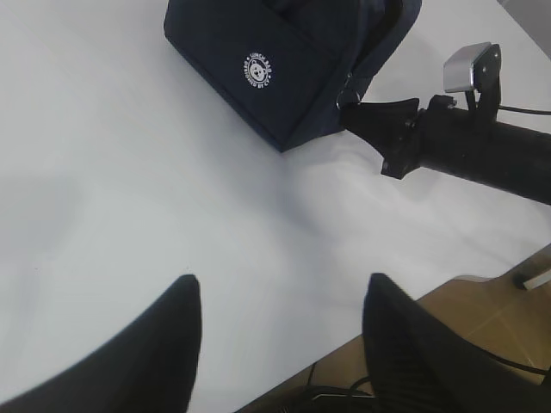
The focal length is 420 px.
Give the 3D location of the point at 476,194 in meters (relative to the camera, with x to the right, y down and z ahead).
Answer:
(0.255, 0.003, 0.542)

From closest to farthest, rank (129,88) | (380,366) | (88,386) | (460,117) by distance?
(88,386), (380,366), (460,117), (129,88)

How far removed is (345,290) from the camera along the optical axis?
1.403 feet

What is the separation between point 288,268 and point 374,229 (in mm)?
115

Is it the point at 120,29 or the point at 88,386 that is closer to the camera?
the point at 88,386

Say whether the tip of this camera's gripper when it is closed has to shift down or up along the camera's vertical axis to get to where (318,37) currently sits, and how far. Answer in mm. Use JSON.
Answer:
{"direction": "up", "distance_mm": 157}

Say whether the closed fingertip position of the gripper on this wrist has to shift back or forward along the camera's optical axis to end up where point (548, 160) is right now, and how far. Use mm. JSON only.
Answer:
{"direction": "forward", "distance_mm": 177}

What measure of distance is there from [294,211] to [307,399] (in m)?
0.18

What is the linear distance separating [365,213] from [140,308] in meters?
0.26

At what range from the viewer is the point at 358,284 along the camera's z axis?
435 mm

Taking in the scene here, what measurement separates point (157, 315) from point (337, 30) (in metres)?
0.29

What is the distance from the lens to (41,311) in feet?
1.14

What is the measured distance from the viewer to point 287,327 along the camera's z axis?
15.51 inches

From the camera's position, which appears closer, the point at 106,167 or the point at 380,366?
the point at 380,366

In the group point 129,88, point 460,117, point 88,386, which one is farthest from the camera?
point 129,88

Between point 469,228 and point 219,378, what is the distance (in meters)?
0.34

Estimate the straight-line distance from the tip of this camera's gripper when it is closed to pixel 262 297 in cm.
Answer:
28.8

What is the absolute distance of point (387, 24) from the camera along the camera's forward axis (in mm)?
350

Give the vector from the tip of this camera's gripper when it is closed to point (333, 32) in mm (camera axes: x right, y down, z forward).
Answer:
(43, -158, 215)

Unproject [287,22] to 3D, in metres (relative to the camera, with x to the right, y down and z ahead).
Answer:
(0.010, -0.141, 0.355)

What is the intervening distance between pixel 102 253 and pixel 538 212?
53.0 cm

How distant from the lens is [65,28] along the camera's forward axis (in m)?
0.48

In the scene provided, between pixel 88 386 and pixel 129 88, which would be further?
pixel 129 88

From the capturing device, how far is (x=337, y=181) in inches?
19.10

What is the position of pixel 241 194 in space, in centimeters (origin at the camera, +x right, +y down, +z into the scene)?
(-3.6, 0.2, 44.3)

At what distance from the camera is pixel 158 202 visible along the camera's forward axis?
41.4 cm

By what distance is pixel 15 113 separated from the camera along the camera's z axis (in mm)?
416
